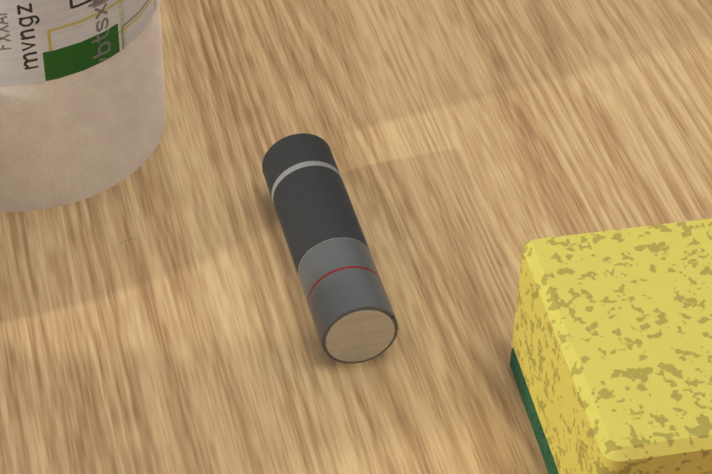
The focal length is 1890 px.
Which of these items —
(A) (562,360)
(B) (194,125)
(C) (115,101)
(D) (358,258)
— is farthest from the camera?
(B) (194,125)

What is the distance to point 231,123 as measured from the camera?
0.51 m

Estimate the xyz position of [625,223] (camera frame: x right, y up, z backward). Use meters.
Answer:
(0.069, 0.003, -0.480)

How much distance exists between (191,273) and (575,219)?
0.10 m

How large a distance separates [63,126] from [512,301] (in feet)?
0.39

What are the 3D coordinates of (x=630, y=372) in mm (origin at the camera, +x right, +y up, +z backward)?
(56, -28, -386)

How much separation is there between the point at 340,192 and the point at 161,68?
6.5 cm

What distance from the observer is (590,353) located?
0.39 m

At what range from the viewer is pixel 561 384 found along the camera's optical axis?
39.7cm

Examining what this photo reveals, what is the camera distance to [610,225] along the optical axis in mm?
479

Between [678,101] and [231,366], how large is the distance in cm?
15.7

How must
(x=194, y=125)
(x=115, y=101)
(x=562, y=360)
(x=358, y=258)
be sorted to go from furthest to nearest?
1. (x=194, y=125)
2. (x=115, y=101)
3. (x=358, y=258)
4. (x=562, y=360)

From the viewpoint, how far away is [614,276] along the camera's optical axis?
407mm

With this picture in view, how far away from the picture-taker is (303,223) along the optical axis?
17.83 inches

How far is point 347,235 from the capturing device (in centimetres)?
44.8

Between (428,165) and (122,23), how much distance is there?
0.09 meters

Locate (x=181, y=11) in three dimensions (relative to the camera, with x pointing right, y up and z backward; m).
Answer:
(-0.050, 0.065, -0.545)

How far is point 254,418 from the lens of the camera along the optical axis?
1.403ft

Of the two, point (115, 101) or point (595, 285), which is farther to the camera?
point (115, 101)

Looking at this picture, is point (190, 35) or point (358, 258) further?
point (190, 35)

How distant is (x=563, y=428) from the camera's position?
39.9 centimetres

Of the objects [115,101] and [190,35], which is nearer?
[115,101]

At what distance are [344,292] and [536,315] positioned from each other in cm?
4.8
